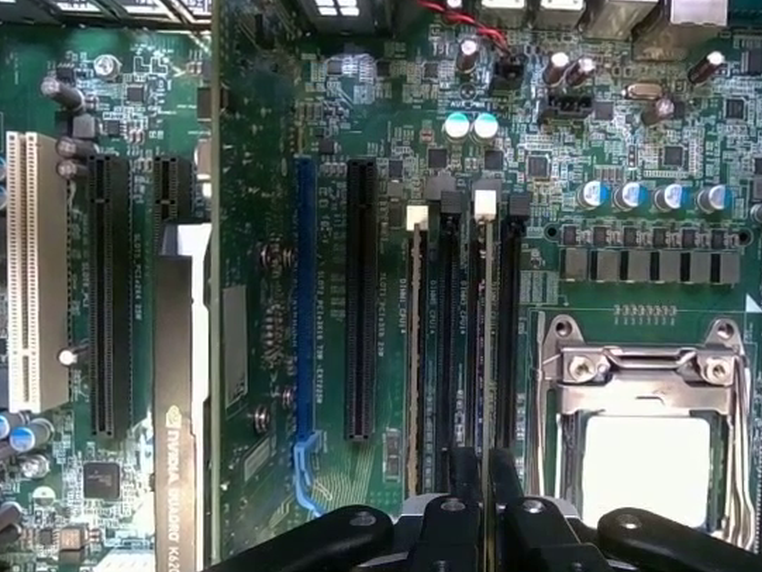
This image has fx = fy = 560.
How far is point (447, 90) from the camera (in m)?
0.183
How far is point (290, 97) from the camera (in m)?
0.163
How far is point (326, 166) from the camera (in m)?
0.183
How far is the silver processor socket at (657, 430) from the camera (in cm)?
19.4
